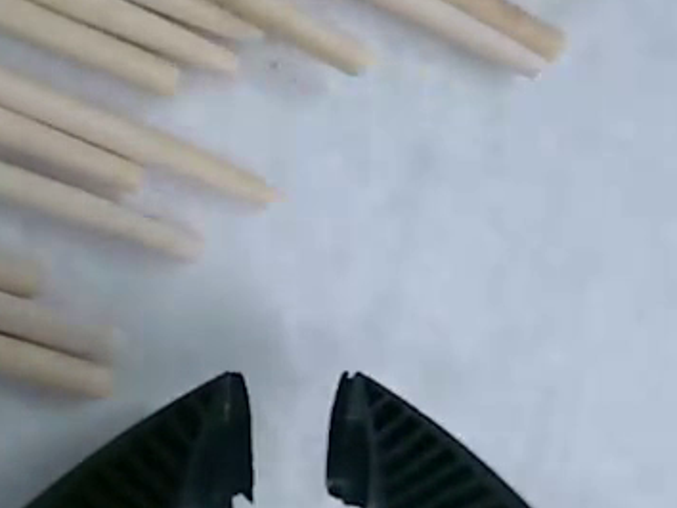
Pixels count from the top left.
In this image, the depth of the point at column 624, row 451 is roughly 17 centimetres.
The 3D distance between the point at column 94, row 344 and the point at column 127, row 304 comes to 1 centimetre.
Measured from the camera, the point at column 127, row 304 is 14 centimetres away.
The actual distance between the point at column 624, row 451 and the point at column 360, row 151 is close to 8 centimetres.
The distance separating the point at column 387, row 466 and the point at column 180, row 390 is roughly 4 centimetres.
